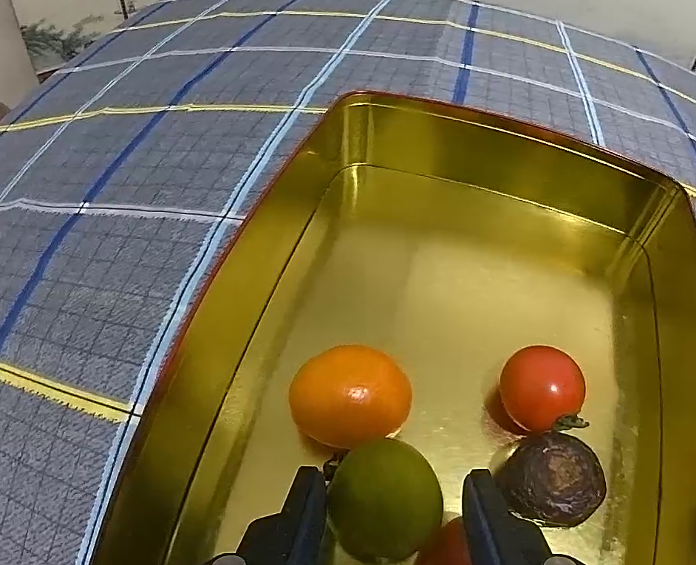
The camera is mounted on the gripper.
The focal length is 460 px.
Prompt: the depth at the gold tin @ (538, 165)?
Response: 20.8 cm

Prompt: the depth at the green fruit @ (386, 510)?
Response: 10.8 cm

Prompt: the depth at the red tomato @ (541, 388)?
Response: 13.8 cm

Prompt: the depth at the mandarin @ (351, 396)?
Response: 13.2 cm

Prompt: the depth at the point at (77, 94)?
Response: 35.7 cm

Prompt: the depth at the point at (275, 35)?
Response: 39.1 cm

